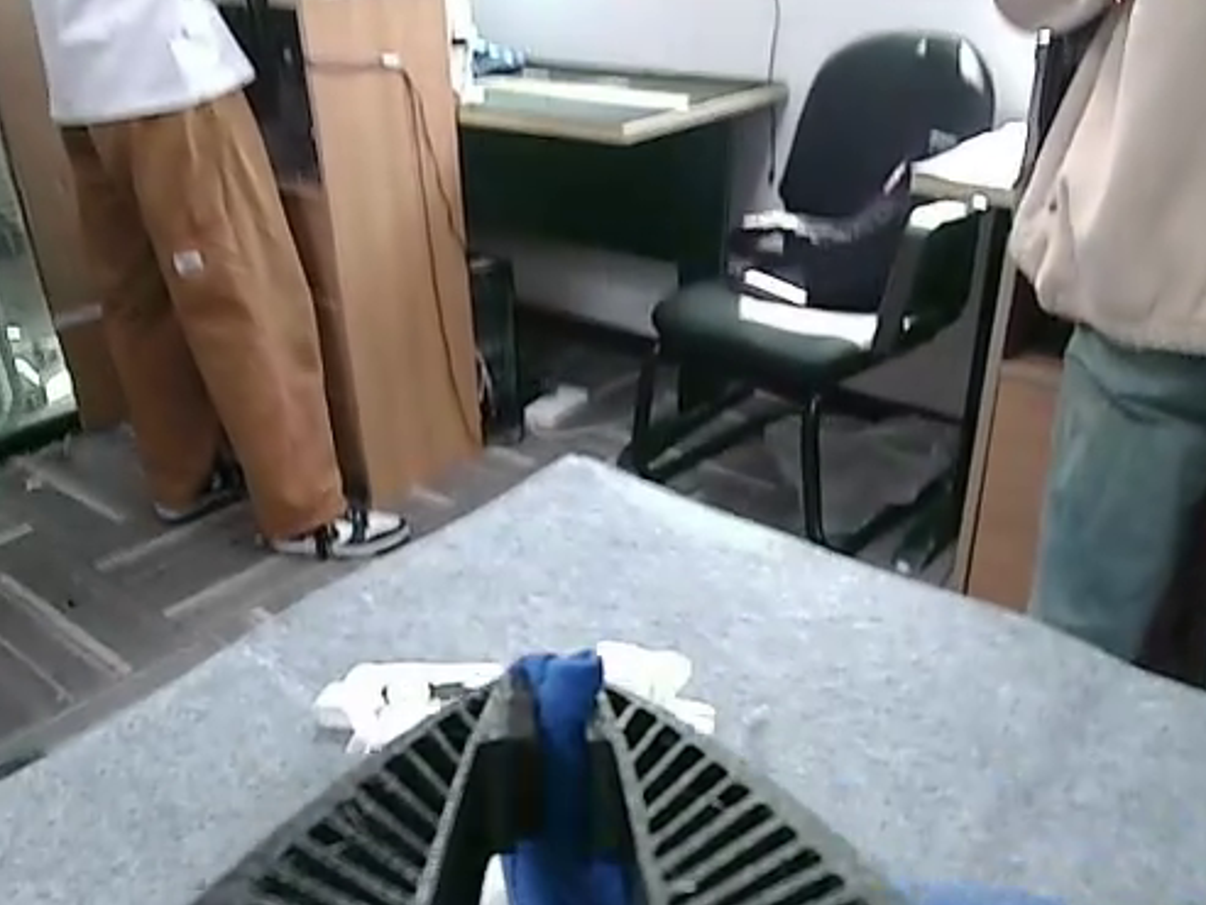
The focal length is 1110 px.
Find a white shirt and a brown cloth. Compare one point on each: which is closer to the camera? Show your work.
White shirt: at (138, 42), depth: about 165.1 cm
Brown cloth: at (209, 309), depth: about 184.6 cm
Compare the depths: 165.1 < 184.6
Closer to the camera: white shirt
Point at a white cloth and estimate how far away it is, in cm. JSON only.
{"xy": [382, 700], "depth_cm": 54.9}
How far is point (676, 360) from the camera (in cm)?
209.6
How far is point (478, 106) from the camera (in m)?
2.197
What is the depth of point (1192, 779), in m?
0.534
